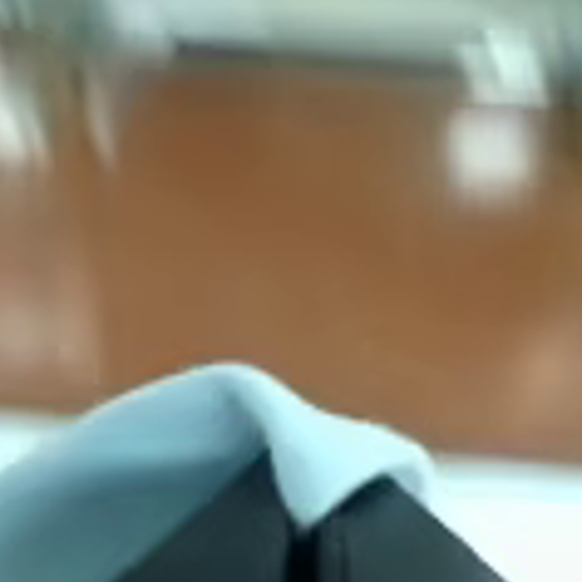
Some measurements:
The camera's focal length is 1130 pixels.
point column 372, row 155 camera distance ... 1280 millimeters
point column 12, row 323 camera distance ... 1043 millimeters
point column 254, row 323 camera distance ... 1058 millimeters
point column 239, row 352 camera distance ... 1028 millimeters
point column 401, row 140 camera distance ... 1307 millimeters
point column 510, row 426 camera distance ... 974 millimeters
